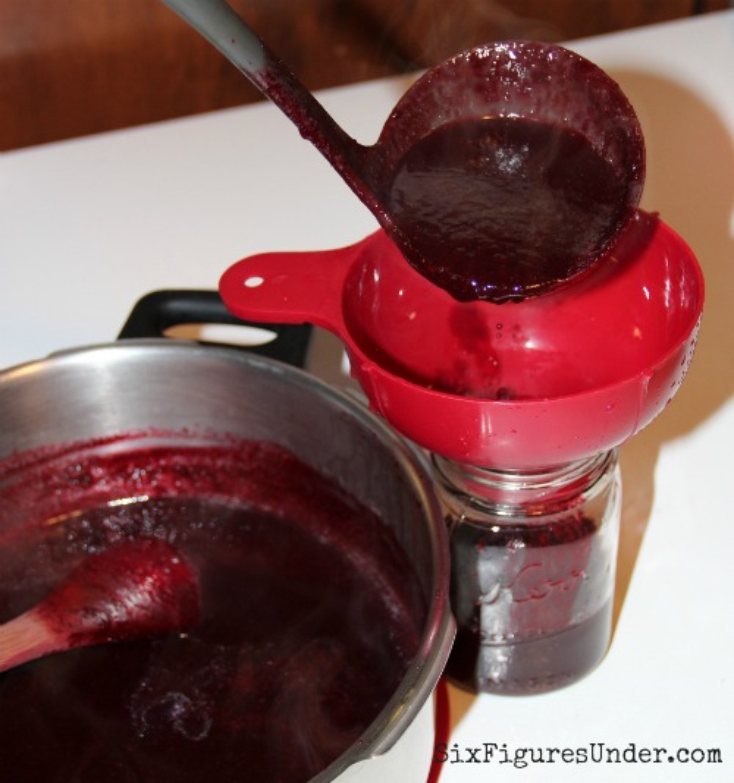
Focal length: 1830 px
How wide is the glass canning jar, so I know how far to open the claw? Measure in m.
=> 0.090 m
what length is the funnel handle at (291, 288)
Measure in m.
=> 0.049 m
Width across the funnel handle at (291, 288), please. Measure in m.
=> 0.028 m
